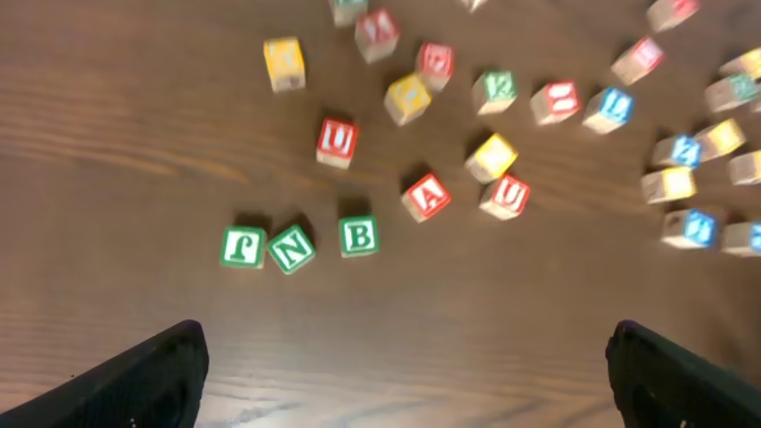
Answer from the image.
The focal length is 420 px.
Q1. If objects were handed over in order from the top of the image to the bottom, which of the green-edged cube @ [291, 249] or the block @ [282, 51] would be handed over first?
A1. The block.

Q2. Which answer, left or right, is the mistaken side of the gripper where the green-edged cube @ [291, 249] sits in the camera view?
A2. Right.

